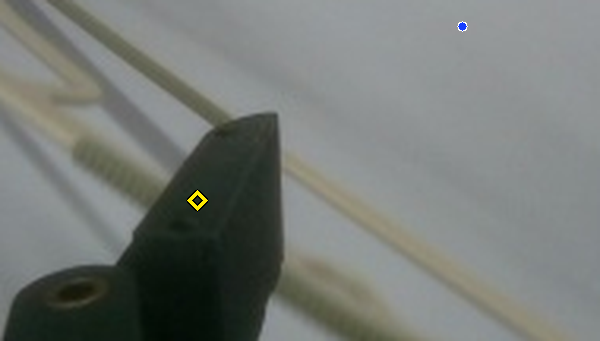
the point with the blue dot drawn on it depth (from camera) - 29.7 cm.
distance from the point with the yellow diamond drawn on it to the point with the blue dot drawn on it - 24.3 cm.
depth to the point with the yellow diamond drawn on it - 7.8 cm.
